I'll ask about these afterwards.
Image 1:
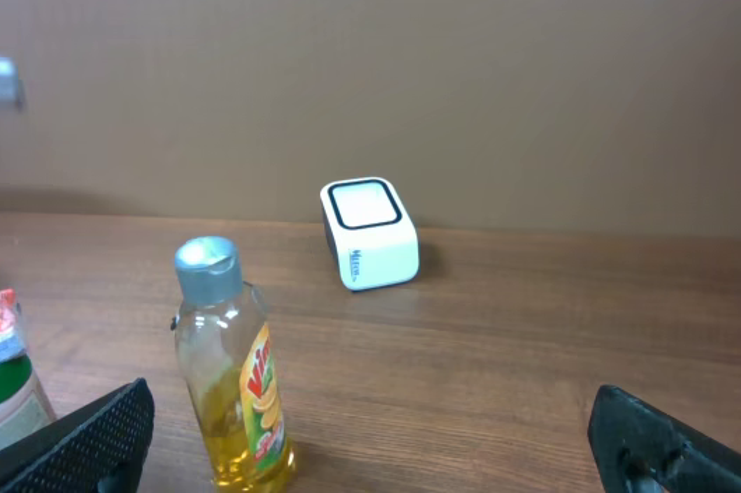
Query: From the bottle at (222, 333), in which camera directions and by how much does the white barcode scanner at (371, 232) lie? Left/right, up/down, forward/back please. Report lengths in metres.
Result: right: 0.074, up: 0.055, forward: 0.256
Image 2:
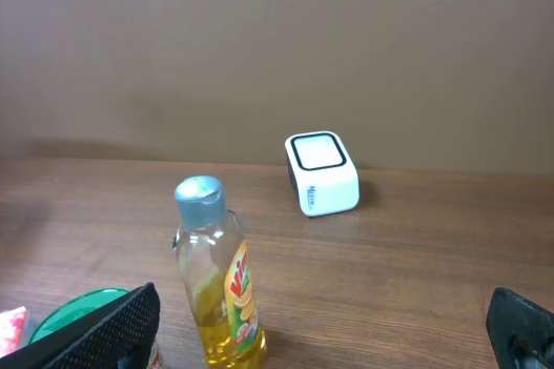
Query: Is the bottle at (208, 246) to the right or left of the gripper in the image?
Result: left
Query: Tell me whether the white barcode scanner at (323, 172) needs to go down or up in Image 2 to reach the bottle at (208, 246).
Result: down
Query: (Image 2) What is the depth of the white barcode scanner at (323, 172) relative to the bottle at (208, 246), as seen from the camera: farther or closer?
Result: farther
